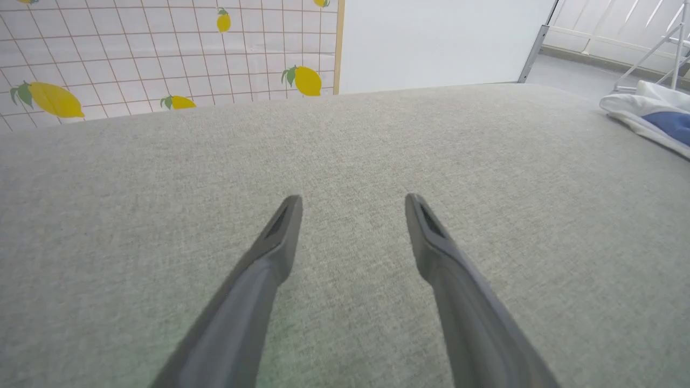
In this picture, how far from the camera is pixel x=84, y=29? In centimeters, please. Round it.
50 centimeters.
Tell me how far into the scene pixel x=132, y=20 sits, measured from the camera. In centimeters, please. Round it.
53 centimeters.
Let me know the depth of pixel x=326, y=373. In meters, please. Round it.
0.09 meters.
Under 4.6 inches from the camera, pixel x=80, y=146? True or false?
False.
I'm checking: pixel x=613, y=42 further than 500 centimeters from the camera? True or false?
False.
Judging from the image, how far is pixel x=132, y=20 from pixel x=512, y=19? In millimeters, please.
1384 millimeters.
